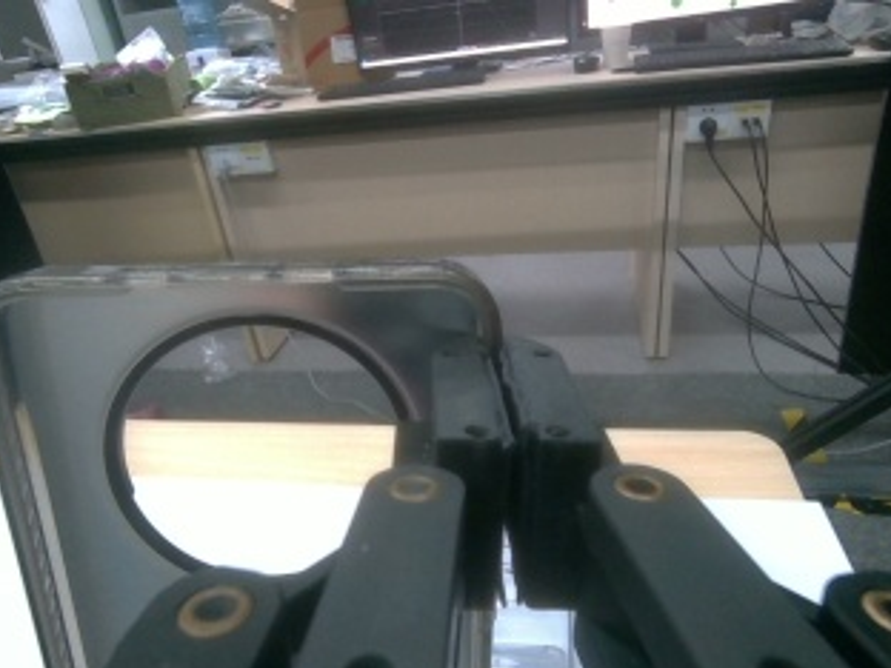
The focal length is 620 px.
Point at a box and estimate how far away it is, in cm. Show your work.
Pixel: (141, 95)
Opposite edges: (70, 101), (190, 88)
Apparent size = sqrt((190 - 70)**2 + (101 - 88)**2) = 121 px
Physical size ~ 31.4 cm
Depth = focal length * physical size / apparent size = 620 * 31.4 / 121 = 160.9 cm
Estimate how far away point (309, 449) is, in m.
0.513
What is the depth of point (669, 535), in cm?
6.2
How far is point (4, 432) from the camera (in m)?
0.131
